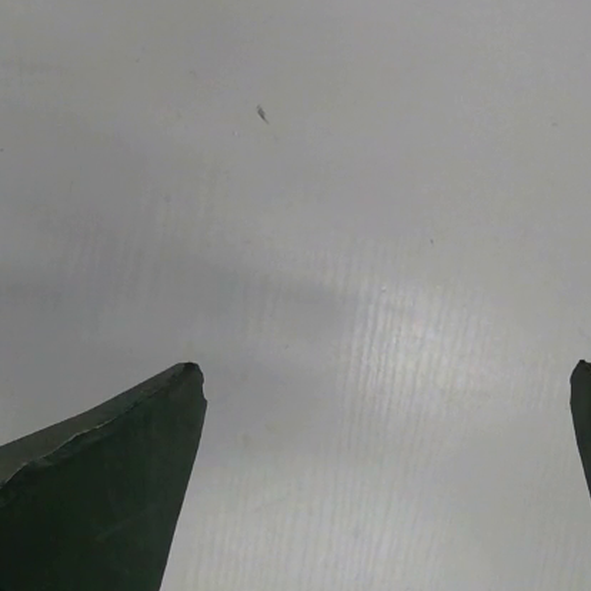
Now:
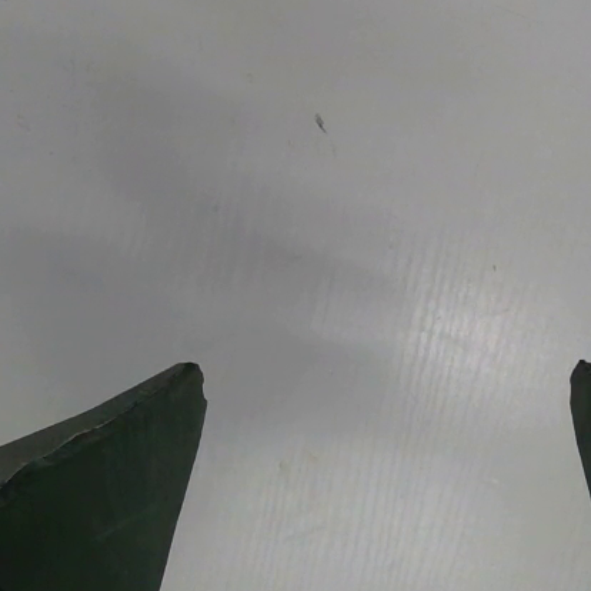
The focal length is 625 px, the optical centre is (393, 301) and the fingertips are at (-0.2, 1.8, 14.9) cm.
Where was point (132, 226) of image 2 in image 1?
[85, 218]
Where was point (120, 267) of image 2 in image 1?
[76, 259]
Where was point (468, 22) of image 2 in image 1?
[394, 18]
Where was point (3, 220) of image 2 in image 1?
out of view
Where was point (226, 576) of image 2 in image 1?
[196, 551]
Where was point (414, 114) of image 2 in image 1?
[349, 103]
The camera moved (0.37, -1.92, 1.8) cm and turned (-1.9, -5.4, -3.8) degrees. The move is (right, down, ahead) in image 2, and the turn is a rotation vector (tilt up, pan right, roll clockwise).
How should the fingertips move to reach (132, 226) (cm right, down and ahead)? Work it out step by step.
In image 1: (85, 218)
Lens distortion: small
With the camera's turn undone = (85, 218) rotated by (1.9, 5.4, 3.8) degrees = (160, 183)
Shift in y = 183 - 226 = -43 px
Pixels from centre = 183 - 301 = -118 px
Depth = (focal length × move down - pixels from centre × move ahead) / shift = (625 × (-1.92) - (-118) × 1.8) / (-43) = (-1200 - (-212.4)) / (-43) = -987.6 / (-43) = 23.0 cm
Right of the camera = (x - centre x) × depth / focal length = (132 - 393) × 23.0 / 625 = -9.6 cm
Down from the camera = (y - centre y) × depth / focal length = (226 - 301) × 23.0 / 625 = -2.8 cm
Offset = (right, down, depth) - fingertips = (-9.6, -2.8, 23.0) - (-0.2, 1.8, 14.9) = (-9.4, -4.6, 8.1) cm
Between the fingers? no
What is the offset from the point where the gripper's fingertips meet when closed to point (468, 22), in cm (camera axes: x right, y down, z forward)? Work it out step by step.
In image 1: (394, 18)
Lens distortion: small
With the camera's turn undone = (394, 18) rotated by (1.9, 5.4, 3.8) degrees = (473, -6)
Shift in y = -6 - 22 = -28 px
Pixels from centre = -6 - 301 = -307 px
Depth = (focal length × move down - pixels from centre × move ahead) / shift = (625 × (-1.92) - (-307) × 1.8) / (-28) = (-1200 - (-552.6)) / (-28) = -647.4 / (-28) = 23.1 cm
Right of the camera = (x - centre x) × depth / focal length = (468 - 393) × 23.1 / 625 = 2.8 cm
Down from the camera = (y - centre y) × depth / focal length = (22 - 301) × 23.1 / 625 = -10.3 cm
Offset = (right, down, depth) - fingertips = (2.8, -10.3, 23.1) - (-0.2, 1.8, 14.9) = (3.0, -12.1, 8.2) cm
Between the fingers? no
